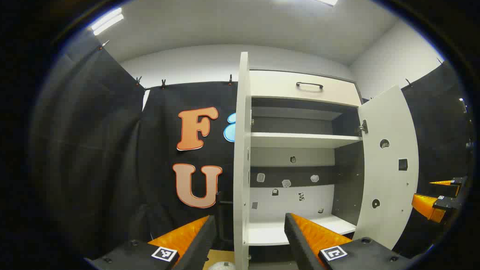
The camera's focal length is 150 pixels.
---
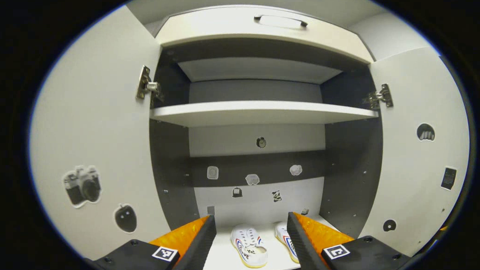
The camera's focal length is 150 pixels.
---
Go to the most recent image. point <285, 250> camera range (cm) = 30.4
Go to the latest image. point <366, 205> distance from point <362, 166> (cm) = 13.2
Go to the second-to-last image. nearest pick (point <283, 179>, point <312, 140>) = point <312, 140>
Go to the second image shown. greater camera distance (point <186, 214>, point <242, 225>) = point <242, 225>
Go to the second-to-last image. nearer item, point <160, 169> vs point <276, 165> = point <276, 165>
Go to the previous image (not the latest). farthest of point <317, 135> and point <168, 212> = point <168, 212>
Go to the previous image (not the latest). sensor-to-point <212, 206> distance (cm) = 78.9
